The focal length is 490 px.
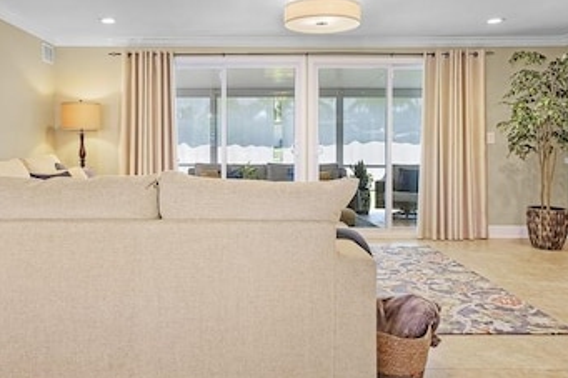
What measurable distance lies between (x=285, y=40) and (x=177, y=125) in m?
1.62

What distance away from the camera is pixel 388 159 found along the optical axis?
599cm

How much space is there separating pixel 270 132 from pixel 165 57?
1522 mm

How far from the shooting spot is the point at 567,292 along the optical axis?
3910 millimetres

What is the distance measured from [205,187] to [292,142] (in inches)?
157

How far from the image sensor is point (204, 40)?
18.2 feet

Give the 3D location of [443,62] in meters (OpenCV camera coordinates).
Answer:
(1.83, -1.48, 5.72)

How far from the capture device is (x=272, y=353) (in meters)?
1.97

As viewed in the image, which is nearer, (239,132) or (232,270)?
(232,270)

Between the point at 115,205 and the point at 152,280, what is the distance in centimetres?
33

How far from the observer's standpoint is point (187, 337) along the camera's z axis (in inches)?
76.5

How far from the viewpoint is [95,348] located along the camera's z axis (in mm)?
1920

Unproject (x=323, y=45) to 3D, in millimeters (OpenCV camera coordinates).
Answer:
(459, -1691, 5697)

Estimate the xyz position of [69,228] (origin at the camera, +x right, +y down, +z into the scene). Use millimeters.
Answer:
(-831, 150, 1874)

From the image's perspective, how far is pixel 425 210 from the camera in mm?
5898

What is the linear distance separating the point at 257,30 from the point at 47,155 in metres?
2.63

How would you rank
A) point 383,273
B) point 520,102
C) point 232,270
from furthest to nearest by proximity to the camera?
1. point 520,102
2. point 383,273
3. point 232,270

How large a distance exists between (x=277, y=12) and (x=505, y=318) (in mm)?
3044

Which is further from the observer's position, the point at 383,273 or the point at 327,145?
the point at 327,145

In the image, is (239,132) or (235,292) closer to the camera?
(235,292)

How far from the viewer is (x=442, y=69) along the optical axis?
18.8 ft

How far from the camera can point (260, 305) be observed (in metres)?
1.95

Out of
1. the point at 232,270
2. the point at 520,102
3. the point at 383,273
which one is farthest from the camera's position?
the point at 520,102
